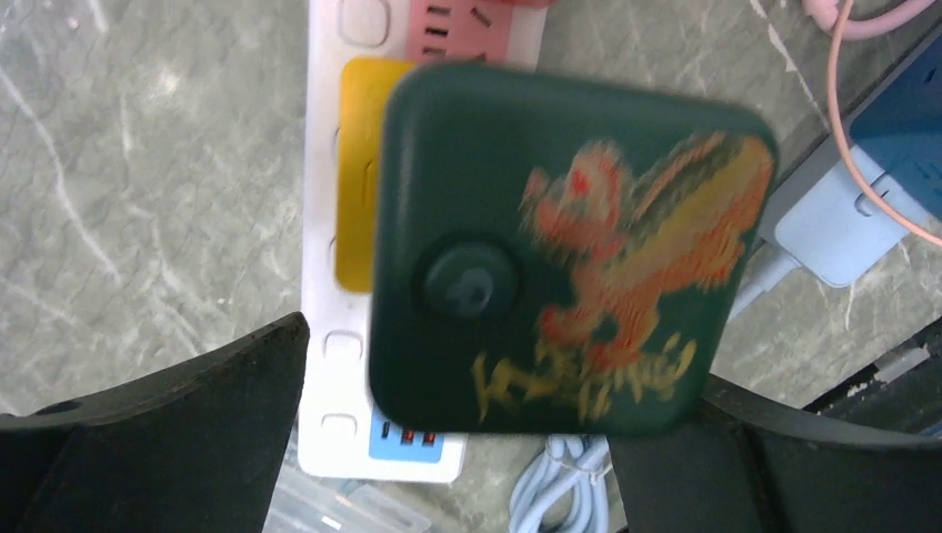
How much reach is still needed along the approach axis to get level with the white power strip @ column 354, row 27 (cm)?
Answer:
7.2 cm
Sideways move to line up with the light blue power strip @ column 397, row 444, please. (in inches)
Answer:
left 1.1 in
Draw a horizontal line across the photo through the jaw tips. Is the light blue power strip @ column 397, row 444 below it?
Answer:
yes
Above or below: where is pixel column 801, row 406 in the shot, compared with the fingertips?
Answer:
below
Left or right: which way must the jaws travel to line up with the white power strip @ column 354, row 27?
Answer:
left
